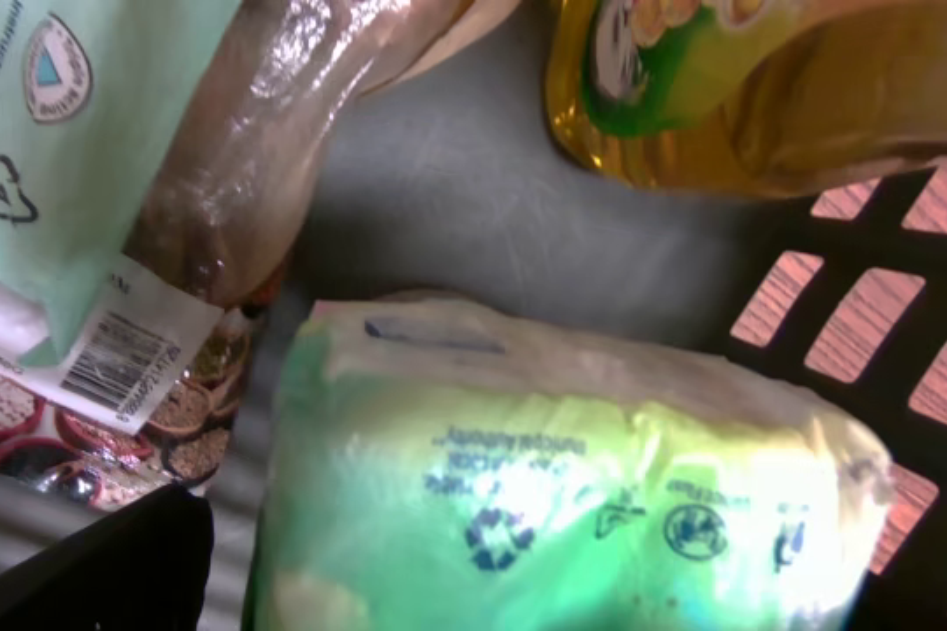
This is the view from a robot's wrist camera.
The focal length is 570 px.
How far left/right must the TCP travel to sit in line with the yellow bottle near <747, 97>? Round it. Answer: 4 centimeters to the right
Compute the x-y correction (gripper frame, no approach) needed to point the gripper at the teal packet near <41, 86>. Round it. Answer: 5 centimeters to the left / 7 centimeters up
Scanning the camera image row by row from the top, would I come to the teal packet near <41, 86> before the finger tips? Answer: yes
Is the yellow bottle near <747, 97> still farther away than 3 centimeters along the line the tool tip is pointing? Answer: no
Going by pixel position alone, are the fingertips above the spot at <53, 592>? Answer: yes
